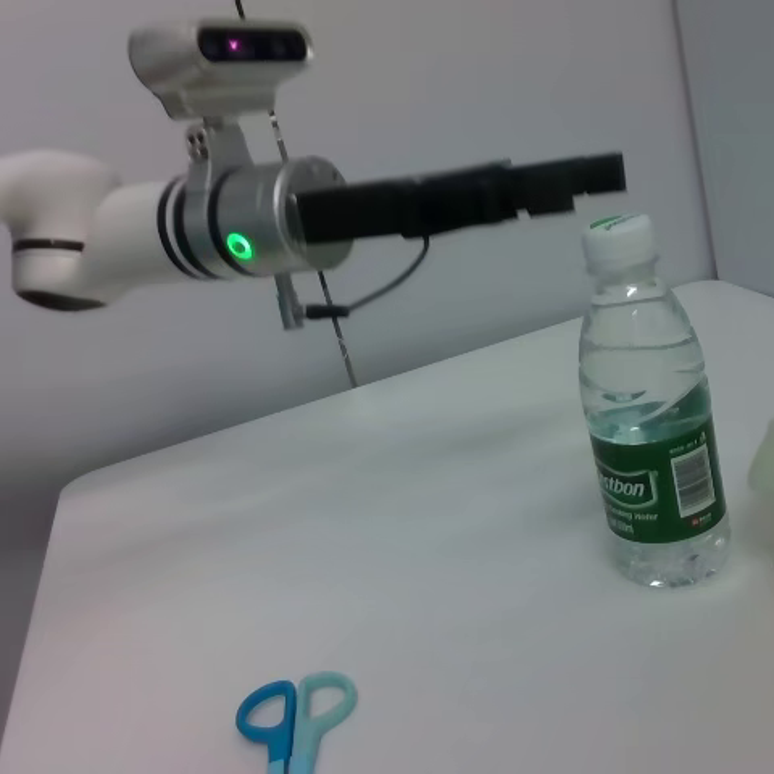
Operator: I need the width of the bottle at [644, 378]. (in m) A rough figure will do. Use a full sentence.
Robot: To grasp the bottle at [644, 378], the gripper must open about 0.06 meters.
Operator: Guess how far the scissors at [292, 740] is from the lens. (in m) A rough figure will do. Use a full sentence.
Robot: Measured from the camera, the scissors at [292, 740] is 0.43 meters away.
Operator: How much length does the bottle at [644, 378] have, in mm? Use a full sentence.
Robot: Measured along its longest side, the bottle at [644, 378] is about 181 millimeters.
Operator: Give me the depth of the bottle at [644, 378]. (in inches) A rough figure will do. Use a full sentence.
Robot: Looking through the camera, the bottle at [644, 378] is about 17 inches away.
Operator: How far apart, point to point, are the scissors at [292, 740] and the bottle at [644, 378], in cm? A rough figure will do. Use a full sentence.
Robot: distance from the scissors at [292, 740] to the bottle at [644, 378] is roughly 22 centimeters
